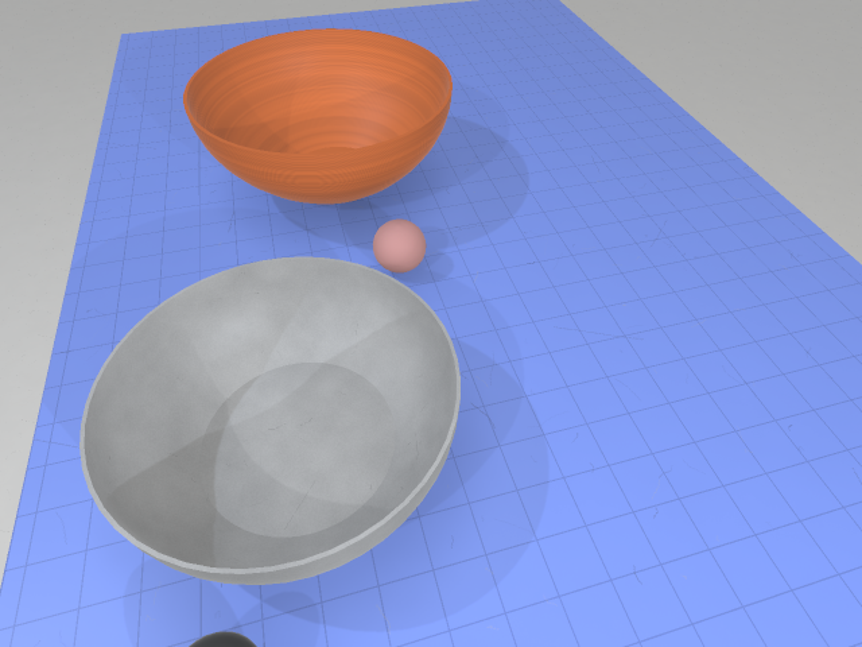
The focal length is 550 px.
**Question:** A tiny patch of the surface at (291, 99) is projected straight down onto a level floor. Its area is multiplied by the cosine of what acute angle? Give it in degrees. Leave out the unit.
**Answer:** 49

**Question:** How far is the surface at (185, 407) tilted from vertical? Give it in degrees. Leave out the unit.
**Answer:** 48

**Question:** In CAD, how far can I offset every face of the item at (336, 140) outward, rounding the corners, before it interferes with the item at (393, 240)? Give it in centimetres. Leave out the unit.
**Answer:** 2.6

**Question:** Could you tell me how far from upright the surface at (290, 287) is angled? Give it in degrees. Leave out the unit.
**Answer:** 13

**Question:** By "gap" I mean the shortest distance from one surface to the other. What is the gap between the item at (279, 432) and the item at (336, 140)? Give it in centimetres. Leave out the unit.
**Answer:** 6.7

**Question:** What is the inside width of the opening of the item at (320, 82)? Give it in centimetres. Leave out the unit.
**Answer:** 18.0

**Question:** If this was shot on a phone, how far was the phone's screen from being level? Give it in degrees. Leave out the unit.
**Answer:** 41

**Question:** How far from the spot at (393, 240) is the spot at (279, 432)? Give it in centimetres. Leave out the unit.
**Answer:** 13.6

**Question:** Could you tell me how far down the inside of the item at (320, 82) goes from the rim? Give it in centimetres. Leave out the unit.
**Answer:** 7.4

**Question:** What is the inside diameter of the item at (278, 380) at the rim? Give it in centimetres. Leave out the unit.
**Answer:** 15.9

